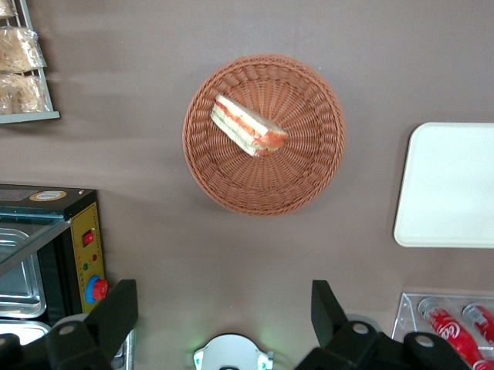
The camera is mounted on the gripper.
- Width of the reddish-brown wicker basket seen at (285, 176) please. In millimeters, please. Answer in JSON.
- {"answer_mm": 292}
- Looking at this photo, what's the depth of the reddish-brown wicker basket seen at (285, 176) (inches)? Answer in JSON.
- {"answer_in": 23.7}
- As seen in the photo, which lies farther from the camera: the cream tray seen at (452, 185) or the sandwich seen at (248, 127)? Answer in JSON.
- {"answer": "cream tray"}
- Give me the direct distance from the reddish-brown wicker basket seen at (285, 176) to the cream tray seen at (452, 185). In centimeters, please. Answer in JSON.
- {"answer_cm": 34.5}
